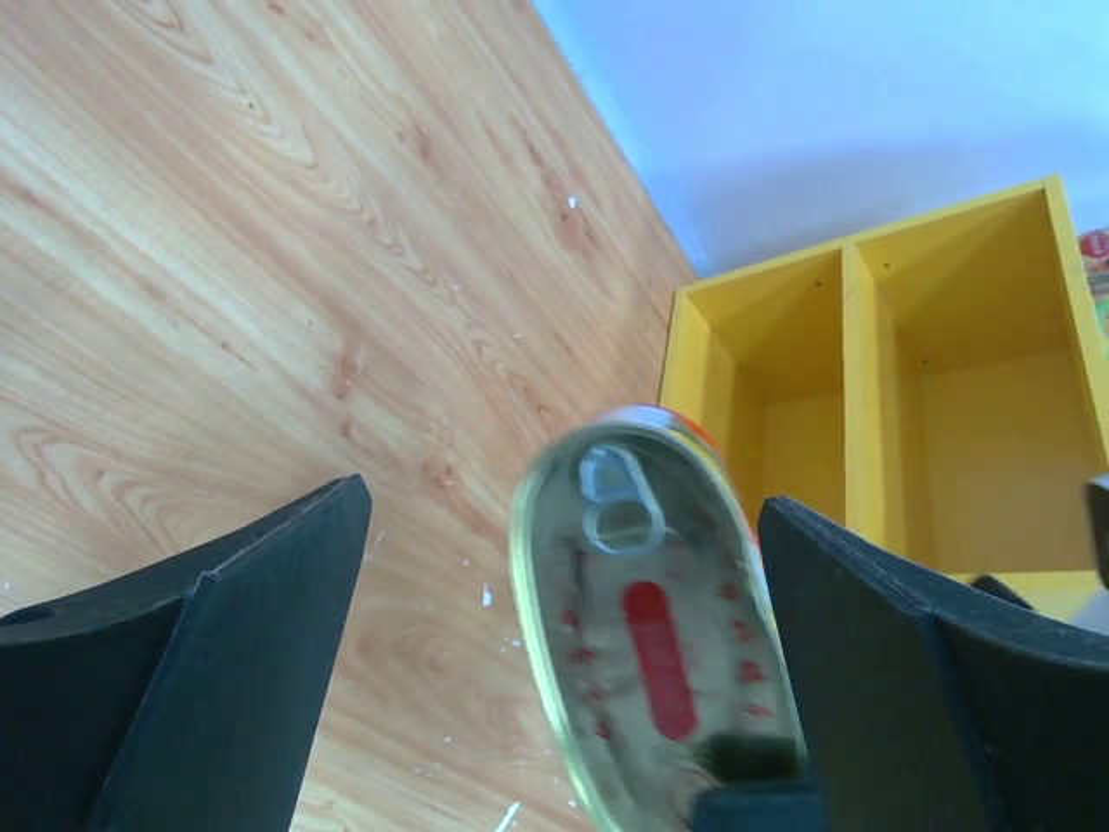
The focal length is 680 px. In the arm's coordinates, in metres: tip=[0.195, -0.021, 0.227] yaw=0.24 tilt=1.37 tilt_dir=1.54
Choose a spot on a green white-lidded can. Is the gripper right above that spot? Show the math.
Green white-lidded can: at (636, 564)
Where the gripper would land: (135, 570)
Gap right in the image ≈ 0.052 m
Gap up in the image ≈ -0.005 m
Image right, in the arm's axes = (cos(yaw), sin(yaw)) = (cos(0.24), sin(0.24)) = (0.971, 0.238)
Image up, in the arm's axes = (-sin(yaw), cos(yaw)) = (-0.238, 0.971)
Move = gap right * image right + gap up * image up = 0.052 * (0.971, 0.238) + (-0.005) * (-0.238, 0.971) = (0.052, 0.008) m
Goal = tip + move = (0.195, -0.021) + (0.052, 0.008) = (0.247, -0.013) m
Distance to move = sqrt(0.052^2 + 0.008^2) = 0.053 m
Lined up (within 0.02 m)? 0.053 >= 0.02, so no
